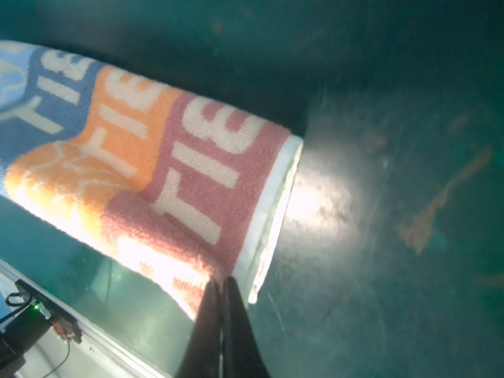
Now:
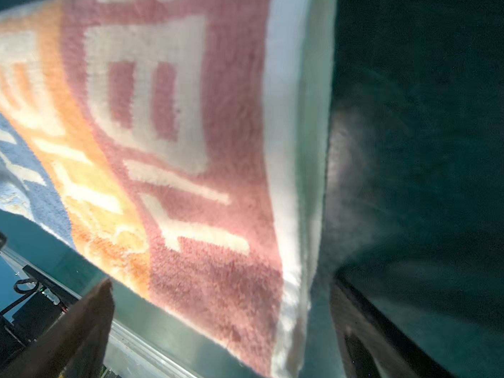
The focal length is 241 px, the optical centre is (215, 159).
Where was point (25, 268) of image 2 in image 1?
[18, 282]
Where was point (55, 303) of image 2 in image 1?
[47, 317]
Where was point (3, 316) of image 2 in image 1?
out of view
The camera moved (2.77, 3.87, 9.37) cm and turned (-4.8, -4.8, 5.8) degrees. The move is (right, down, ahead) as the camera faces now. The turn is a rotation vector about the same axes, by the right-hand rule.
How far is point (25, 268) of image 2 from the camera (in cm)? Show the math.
In image 1: (18, 282)
Lens distortion: small, but non-square pixels can throw off triangulation
Depth by eye ~ 48.8 cm
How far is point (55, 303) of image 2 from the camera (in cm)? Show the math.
In image 1: (47, 317)
Lens distortion: small, but non-square pixels can throw off triangulation
Depth by eye ~ 43.3 cm
